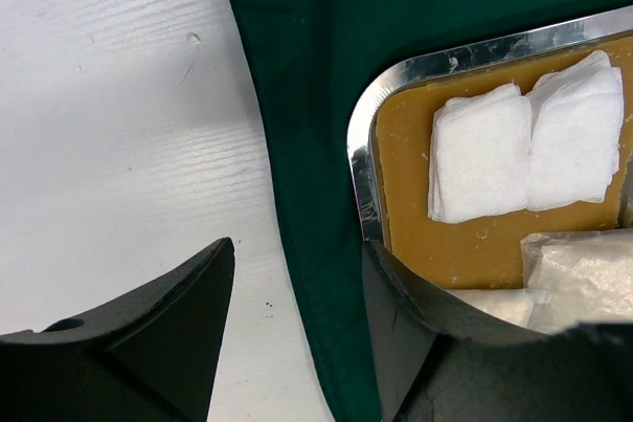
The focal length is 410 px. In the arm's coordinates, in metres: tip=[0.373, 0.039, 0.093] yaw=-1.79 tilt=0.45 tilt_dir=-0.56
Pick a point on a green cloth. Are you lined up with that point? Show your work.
Green cloth: pixel (328, 13)
Spot straight below the gripper: (283, 171)
Offset right in the picture ≈ 0.022 m
Offset up in the picture ≈ 0.075 m
Picture right, in the arm's axes = (cos(yaw), sin(yaw)) = (cos(-1.79), sin(-1.79)) = (-0.217, -0.976)
Picture up, in the arm's axes = (-sin(yaw), cos(yaw)) = (0.976, -0.217)
Move = offset right · picture right + offset up · picture up = 0.022 · (-0.217, -0.976) + 0.075 · (0.976, -0.217) = (0.068, -0.038) m
Goal = tip + move = (0.373, 0.039) + (0.068, -0.038) = (0.441, 0.001) m
Length of the move = √(0.068² + (-0.038)²) = 0.078 m
Lined up (within 0.02 m)? 0.078 ≥ 0.02, so no
